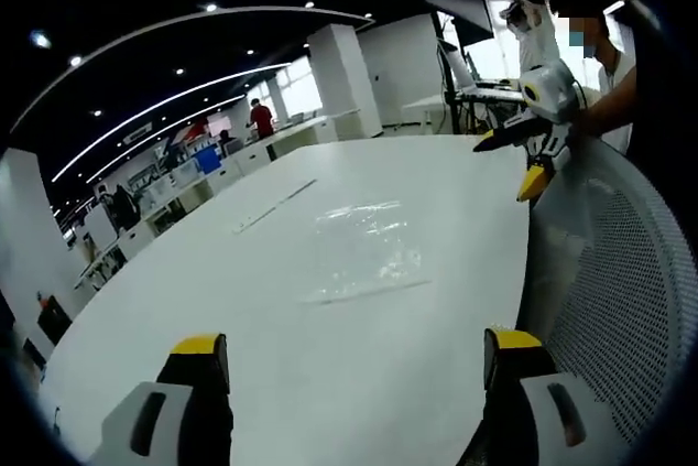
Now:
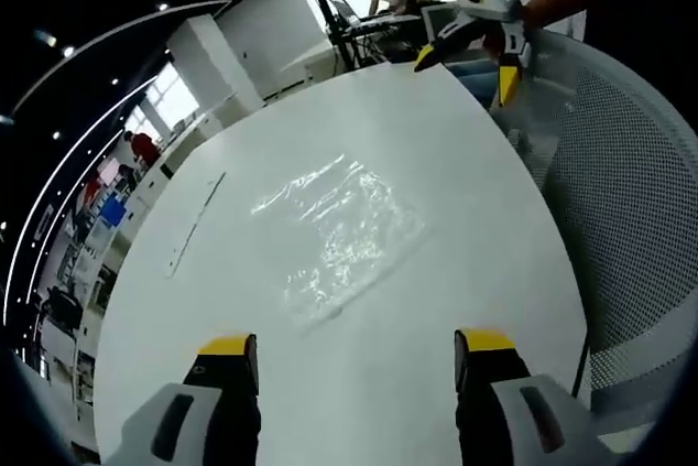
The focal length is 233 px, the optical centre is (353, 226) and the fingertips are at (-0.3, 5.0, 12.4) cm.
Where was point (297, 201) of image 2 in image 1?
[354, 222]
